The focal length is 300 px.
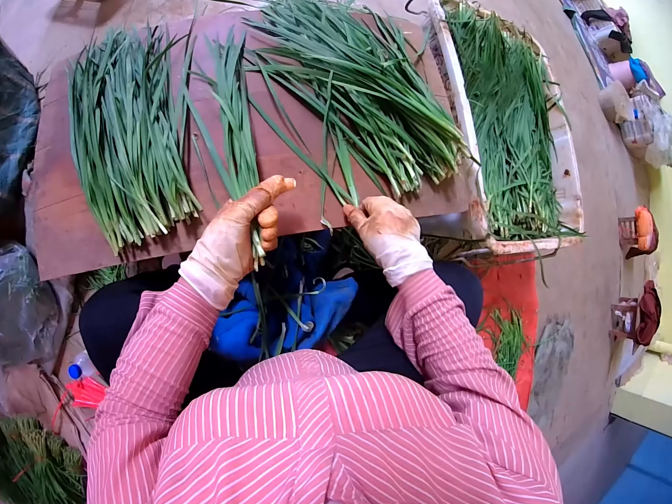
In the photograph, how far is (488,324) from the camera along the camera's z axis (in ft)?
3.19

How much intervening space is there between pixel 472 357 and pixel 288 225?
0.30 metres

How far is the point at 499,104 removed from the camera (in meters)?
0.63

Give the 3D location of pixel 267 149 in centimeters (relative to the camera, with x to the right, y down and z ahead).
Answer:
(-10.1, -15.2, 41.2)

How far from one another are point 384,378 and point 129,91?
1.664ft

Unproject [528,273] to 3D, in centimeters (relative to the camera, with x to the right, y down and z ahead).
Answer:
(79.0, 8.1, 103.4)

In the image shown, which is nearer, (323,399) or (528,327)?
(323,399)

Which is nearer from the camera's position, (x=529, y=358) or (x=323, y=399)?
(x=323, y=399)

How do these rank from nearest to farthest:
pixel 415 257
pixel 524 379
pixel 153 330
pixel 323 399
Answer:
pixel 323 399 → pixel 153 330 → pixel 415 257 → pixel 524 379

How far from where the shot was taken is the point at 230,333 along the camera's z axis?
0.53 metres

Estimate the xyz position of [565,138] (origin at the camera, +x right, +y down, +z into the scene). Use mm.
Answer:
(688, -346, 646)

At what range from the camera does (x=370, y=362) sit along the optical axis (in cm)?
42.6

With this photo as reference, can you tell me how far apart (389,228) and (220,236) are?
19.4 centimetres

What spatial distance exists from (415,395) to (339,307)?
0.31m

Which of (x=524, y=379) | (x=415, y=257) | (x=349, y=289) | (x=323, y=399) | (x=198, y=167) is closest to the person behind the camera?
(x=323, y=399)

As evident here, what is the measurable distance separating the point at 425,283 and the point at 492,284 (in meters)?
0.80

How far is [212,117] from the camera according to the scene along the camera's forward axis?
1.205 ft

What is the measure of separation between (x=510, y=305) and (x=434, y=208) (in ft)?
2.55

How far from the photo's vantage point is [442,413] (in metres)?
0.24

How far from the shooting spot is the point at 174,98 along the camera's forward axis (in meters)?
0.36

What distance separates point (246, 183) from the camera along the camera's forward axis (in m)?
0.34

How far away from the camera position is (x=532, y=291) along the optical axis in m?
1.05

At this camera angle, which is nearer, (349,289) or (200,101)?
(200,101)
